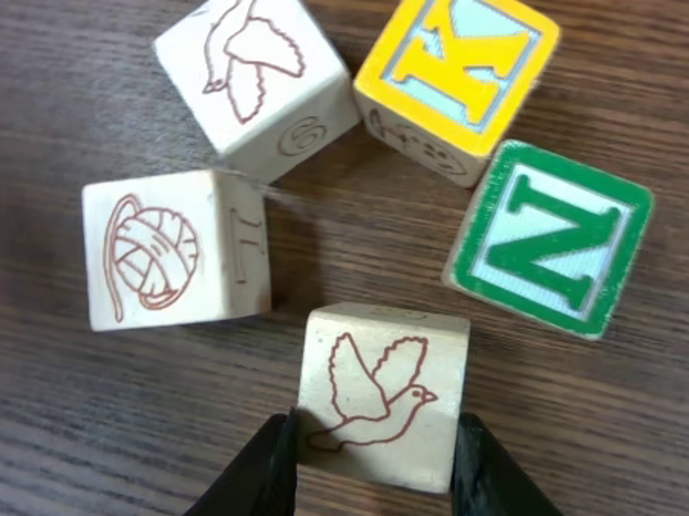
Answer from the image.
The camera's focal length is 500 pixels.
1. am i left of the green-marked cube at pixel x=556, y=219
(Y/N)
Y
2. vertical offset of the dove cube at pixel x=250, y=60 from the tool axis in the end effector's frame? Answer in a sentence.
The up/down offset of the dove cube at pixel x=250, y=60 from the tool axis, in the end effector's frame, is 6.6 centimeters up.
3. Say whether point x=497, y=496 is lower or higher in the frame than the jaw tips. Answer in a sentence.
Point x=497, y=496 is lower in the frame.
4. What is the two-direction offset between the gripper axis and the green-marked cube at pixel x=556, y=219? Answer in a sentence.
To line the gripper up with the green-marked cube at pixel x=556, y=219 in its own frame, it should move 3.3 centimeters right and 4.0 centimeters up.
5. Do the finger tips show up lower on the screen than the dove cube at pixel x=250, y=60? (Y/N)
Y.
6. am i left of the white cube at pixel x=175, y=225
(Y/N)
N
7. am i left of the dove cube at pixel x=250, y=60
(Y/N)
N
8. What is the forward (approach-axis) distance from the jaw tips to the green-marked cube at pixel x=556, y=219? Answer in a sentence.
The green-marked cube at pixel x=556, y=219 lies ahead of the gripper tips, along the gripper axis, by 1.3 centimeters.
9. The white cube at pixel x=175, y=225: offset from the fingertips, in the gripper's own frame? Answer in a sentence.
The hand-frame displacement from the fingertips to the white cube at pixel x=175, y=225 is 3.9 centimeters left, 3.6 centimeters up and 1.9 centimeters forward.
